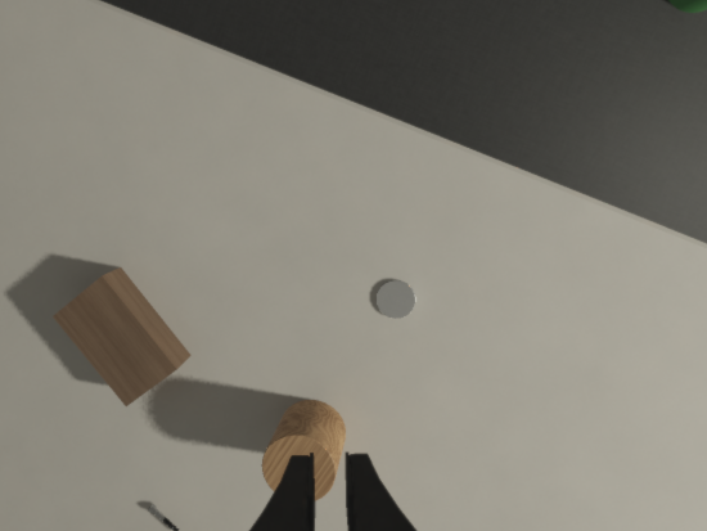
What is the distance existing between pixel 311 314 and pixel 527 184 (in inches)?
4.76

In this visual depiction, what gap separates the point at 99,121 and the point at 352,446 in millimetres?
210

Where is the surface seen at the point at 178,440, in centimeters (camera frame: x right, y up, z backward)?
(-9.6, -9.6, -33.2)

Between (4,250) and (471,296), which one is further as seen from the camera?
(4,250)

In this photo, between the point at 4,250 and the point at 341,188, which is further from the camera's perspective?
the point at 4,250

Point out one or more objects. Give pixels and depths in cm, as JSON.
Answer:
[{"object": "cylinder", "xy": [304, 437], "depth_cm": 28.0}, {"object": "bolt", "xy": [162, 517], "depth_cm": 34.0}, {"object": "coin", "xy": [396, 298], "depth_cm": 29.8}, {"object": "block", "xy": [122, 336], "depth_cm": 30.1}]

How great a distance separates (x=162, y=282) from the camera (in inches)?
12.30

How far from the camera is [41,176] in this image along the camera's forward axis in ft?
1.008

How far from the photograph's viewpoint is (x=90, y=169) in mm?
303

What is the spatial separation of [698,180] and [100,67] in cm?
100.4

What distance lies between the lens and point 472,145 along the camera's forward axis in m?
1.048

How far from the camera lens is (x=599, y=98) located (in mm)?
1008

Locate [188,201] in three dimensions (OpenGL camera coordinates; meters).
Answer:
(-0.083, 0.032, -0.301)

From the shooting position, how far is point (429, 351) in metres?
0.304

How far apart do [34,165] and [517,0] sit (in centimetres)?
89.0

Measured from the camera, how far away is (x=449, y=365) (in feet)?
0.999

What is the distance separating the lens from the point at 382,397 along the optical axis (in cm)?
31.2
